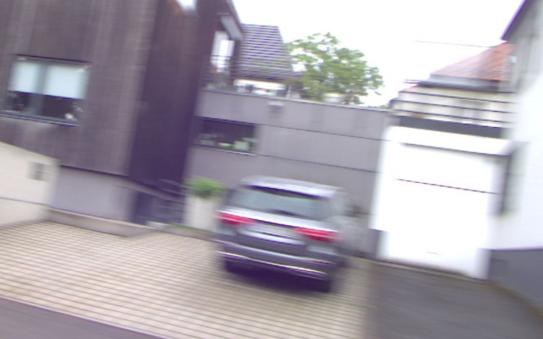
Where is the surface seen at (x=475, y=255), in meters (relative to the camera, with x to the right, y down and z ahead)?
(4.84, 2.02, 15.91)

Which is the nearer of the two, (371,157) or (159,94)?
(159,94)

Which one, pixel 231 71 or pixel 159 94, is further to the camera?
pixel 231 71

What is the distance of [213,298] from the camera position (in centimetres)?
775

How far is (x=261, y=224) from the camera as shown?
8443 mm

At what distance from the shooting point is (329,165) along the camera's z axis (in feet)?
54.2

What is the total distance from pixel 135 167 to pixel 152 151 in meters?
1.06

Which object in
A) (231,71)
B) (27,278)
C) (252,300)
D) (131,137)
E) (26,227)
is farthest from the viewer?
(231,71)

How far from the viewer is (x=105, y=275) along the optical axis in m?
7.94

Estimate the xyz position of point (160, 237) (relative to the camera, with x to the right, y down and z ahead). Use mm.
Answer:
(-2125, 1265, 11630)

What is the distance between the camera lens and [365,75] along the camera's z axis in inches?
653

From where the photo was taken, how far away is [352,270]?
11.8m

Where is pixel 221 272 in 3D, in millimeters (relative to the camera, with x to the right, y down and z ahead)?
(-767, 1496, 9229)

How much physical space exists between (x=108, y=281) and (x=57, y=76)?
22.8 ft

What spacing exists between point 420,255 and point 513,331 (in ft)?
24.0

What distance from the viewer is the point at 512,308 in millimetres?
10424

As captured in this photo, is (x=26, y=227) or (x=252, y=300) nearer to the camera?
(x=252, y=300)

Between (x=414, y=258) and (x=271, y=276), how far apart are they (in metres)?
7.36

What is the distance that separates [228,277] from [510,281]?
706 centimetres

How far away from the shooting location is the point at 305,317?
761 cm

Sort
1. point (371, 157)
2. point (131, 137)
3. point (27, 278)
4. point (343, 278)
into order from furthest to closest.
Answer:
point (371, 157)
point (131, 137)
point (343, 278)
point (27, 278)

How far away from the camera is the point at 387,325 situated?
795 cm

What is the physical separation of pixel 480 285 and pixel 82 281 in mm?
8771
